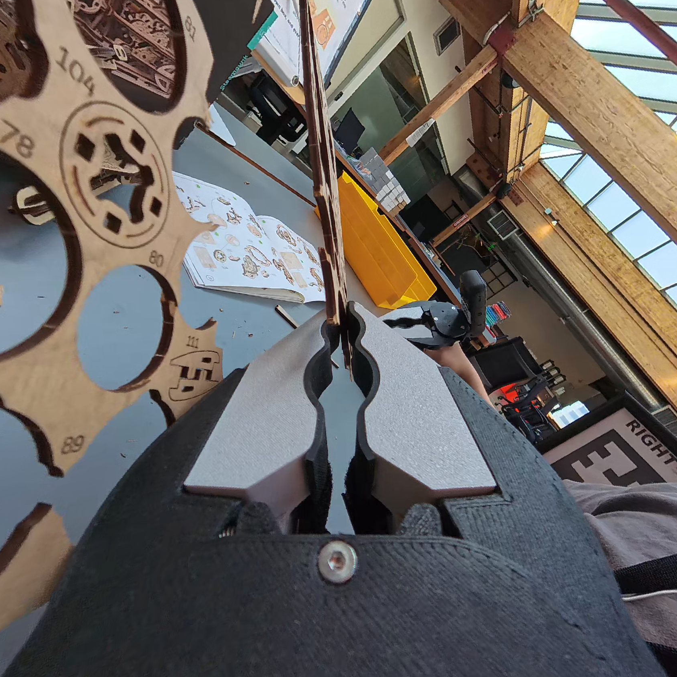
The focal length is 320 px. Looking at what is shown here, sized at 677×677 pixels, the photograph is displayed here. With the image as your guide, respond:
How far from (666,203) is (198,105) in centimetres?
492.3

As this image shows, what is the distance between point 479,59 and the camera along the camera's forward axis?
403.1 centimetres

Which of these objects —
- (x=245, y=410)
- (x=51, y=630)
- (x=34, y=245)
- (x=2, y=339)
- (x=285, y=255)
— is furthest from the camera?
(x=285, y=255)

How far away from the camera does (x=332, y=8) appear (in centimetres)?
46.6

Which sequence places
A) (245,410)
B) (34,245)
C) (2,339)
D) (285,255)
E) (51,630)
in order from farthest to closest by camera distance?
(285,255) > (34,245) > (2,339) > (245,410) > (51,630)

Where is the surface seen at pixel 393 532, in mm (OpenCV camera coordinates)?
(38, 131, 219)

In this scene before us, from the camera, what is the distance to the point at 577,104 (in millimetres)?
3620

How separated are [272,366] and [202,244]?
23.8 centimetres

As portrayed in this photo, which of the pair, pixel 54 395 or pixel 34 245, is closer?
pixel 54 395

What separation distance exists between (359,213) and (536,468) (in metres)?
0.65

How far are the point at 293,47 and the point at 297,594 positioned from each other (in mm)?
606

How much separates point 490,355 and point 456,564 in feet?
8.48

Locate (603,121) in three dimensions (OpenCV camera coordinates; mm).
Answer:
(2960, -2415, 3520)

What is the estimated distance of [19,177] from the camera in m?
0.19

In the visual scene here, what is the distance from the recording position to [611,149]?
137.53 inches

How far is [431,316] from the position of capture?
0.51m

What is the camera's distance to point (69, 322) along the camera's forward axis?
0.202 feet

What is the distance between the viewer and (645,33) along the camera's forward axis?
10.742 ft

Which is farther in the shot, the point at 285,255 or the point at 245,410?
the point at 285,255

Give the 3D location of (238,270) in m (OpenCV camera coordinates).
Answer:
(-0.092, -0.063, 0.304)

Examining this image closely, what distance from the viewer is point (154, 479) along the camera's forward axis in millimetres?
68

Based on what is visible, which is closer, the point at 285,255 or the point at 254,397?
the point at 254,397

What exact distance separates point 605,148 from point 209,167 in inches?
189.01
